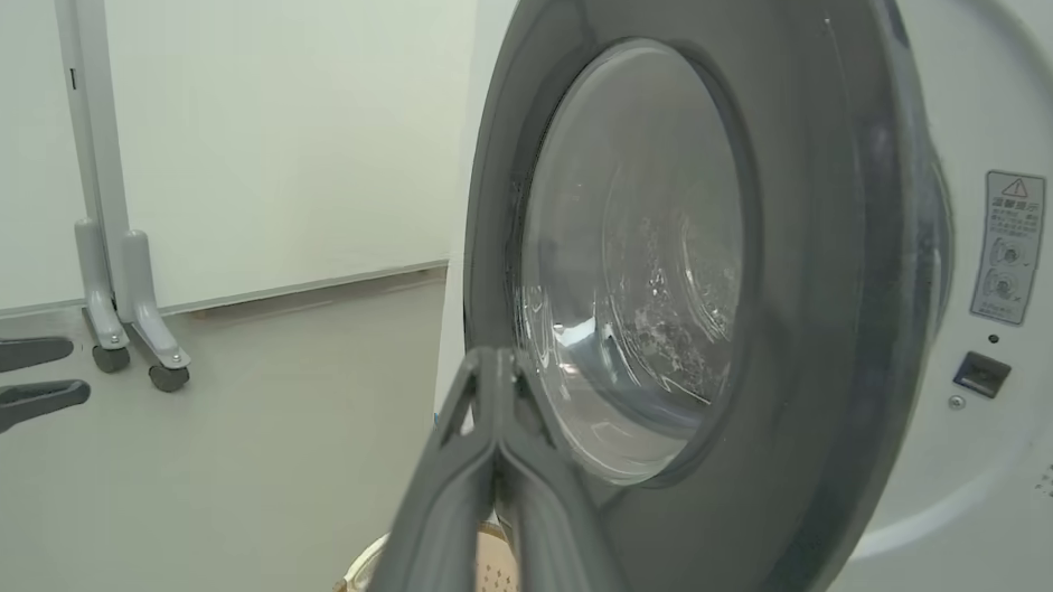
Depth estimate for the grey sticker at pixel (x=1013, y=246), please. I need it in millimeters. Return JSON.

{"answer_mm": 275}

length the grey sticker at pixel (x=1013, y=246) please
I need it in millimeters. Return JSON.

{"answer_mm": 77}

